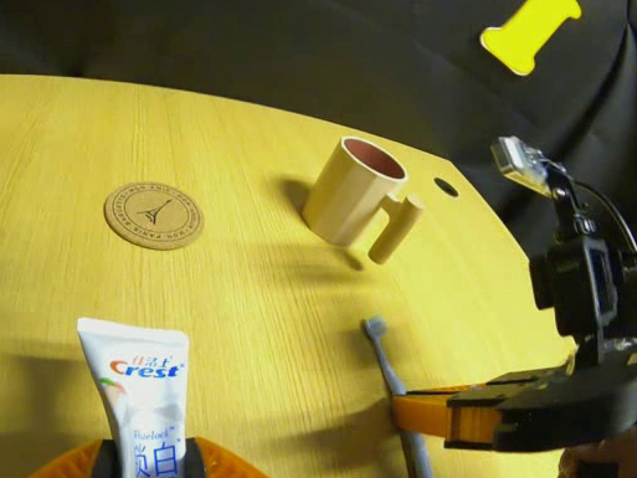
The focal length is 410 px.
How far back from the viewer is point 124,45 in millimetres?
431

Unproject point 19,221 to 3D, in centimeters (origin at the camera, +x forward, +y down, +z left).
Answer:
(25.2, -2.2, 23.5)

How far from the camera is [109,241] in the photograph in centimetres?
28.7

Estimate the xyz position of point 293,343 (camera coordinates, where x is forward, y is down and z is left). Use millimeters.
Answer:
(308, 93, 17)

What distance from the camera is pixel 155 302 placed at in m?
0.268

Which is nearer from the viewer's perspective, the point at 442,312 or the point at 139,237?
the point at 139,237

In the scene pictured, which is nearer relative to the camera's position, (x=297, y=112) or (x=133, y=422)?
(x=133, y=422)

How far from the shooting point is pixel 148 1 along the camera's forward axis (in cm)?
38.6

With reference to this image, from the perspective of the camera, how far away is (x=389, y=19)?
1.653 ft

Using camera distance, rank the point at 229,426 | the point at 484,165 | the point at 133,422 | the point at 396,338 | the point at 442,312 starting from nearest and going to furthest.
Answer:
1. the point at 133,422
2. the point at 229,426
3. the point at 396,338
4. the point at 442,312
5. the point at 484,165

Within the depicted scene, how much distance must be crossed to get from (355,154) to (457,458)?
1.154 ft

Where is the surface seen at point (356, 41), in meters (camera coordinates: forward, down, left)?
(0.527, -0.322, -0.087)

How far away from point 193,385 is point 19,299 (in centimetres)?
13.9

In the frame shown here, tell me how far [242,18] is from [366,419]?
0.526 m

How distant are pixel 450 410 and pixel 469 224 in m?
0.501

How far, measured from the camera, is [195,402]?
22.7 centimetres

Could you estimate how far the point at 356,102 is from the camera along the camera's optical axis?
632 millimetres

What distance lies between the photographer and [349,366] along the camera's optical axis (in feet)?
1.050

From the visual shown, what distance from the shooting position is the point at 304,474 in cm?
22.8

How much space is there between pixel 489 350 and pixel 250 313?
0.330 meters

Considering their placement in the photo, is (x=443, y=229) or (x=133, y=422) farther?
(x=443, y=229)

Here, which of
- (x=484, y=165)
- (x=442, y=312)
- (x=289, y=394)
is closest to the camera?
(x=289, y=394)

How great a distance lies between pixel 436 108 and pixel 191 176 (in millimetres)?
504
